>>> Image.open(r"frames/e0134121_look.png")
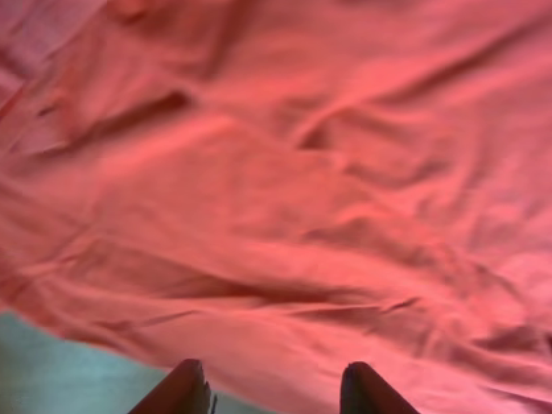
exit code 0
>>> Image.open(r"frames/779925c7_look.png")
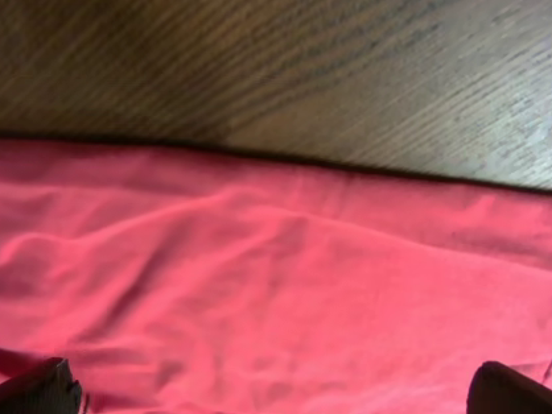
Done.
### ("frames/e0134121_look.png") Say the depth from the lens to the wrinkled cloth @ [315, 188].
23.4cm.

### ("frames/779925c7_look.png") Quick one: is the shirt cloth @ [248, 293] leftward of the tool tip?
Yes.

